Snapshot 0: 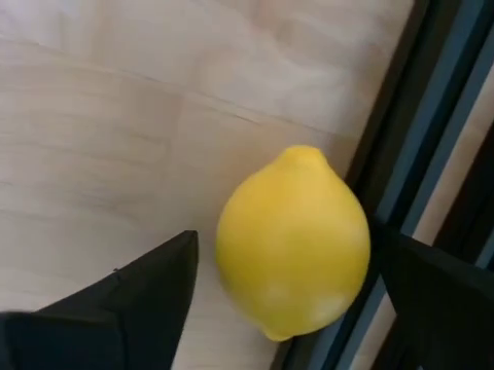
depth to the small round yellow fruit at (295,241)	3.3 inches
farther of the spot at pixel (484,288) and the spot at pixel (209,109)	The spot at pixel (209,109)
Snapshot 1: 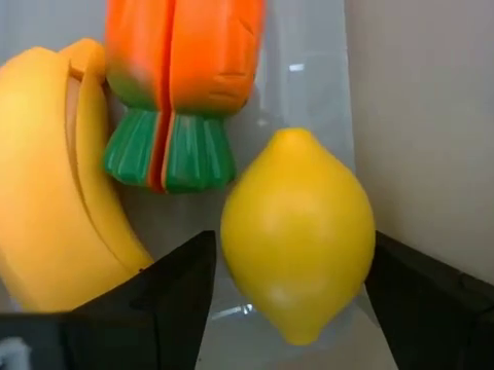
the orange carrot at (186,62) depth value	2.8 inches
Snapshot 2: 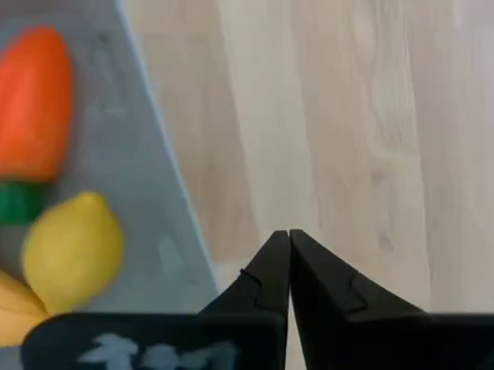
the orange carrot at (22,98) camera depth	5.3 inches
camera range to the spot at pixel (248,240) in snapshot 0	3.5 inches
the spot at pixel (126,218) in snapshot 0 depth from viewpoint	3.9 inches
